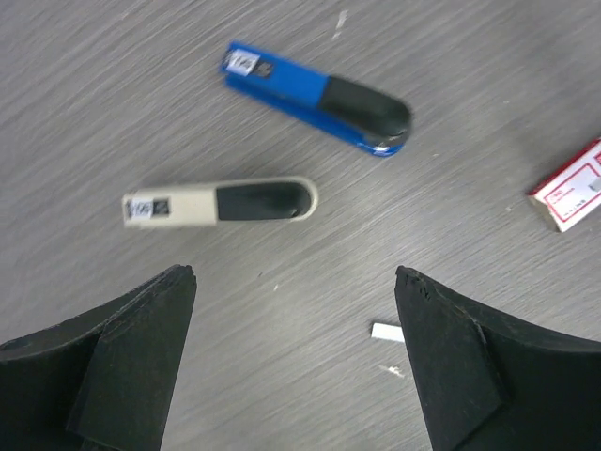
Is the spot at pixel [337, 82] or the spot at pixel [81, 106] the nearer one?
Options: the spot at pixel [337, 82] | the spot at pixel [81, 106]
the spot at pixel [337, 82]
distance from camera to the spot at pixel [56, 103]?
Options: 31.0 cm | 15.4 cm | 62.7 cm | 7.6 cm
31.0 cm
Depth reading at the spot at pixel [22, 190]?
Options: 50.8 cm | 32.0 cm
32.0 cm
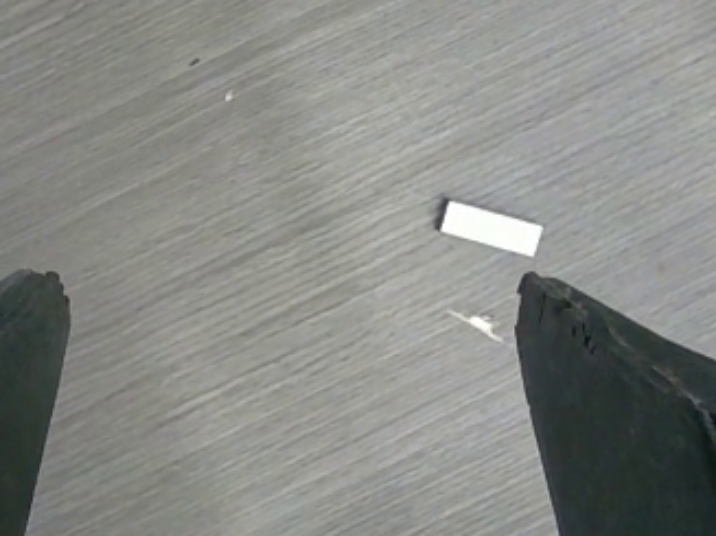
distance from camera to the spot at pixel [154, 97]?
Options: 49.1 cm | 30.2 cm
30.2 cm
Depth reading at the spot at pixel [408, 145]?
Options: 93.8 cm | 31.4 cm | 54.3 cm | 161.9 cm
31.4 cm
